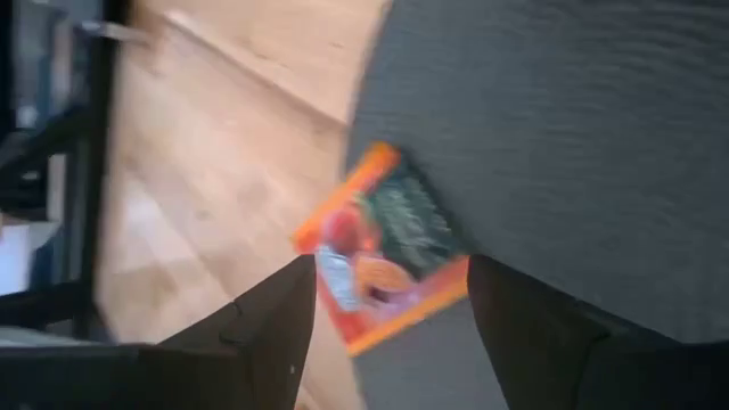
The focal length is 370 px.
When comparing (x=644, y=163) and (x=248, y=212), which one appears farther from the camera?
(x=248, y=212)

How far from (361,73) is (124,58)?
26.9 centimetres

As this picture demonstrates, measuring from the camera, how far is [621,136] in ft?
0.334

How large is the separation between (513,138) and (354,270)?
0.084 metres

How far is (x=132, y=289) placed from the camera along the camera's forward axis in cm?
35.4

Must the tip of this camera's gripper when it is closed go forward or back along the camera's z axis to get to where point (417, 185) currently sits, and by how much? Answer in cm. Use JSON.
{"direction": "forward", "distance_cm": 3.3}

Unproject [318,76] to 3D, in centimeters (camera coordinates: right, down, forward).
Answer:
(-2.0, -6.2, 17.4)

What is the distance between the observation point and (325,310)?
0.612 feet

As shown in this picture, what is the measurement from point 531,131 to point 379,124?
5.9 cm

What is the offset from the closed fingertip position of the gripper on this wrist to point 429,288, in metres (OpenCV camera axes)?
(0.016, 0.013, 0.032)

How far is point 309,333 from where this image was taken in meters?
0.095

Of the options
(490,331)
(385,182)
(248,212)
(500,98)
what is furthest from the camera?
(248,212)

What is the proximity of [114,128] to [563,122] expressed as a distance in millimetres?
380

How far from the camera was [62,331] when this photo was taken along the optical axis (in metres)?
0.394

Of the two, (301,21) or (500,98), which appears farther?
(301,21)

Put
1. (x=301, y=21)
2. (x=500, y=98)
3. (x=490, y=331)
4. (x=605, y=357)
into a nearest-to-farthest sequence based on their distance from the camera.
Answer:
1. (x=605, y=357)
2. (x=490, y=331)
3. (x=500, y=98)
4. (x=301, y=21)

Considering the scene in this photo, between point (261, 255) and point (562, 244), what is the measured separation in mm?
159

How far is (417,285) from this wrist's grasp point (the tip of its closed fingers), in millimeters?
40

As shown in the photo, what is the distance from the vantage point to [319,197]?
181mm

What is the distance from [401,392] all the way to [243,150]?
0.154 metres

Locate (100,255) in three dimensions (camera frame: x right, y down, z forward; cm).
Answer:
(-28.9, 5.4, 40.7)

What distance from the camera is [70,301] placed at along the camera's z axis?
415 millimetres

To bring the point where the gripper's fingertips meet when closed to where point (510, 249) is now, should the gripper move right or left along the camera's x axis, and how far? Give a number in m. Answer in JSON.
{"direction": "right", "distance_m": 0.039}

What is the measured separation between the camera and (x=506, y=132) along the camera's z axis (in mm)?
121

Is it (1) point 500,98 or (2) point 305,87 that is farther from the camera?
(2) point 305,87

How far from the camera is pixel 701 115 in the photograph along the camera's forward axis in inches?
3.60

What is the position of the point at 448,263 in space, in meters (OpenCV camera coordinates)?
(0.032, 0.021, 0.136)
